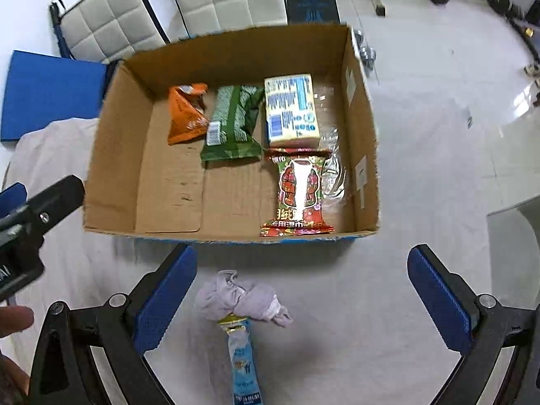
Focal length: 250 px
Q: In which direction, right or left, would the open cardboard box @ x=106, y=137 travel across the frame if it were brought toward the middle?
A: right
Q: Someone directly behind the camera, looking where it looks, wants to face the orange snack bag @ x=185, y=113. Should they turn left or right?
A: left
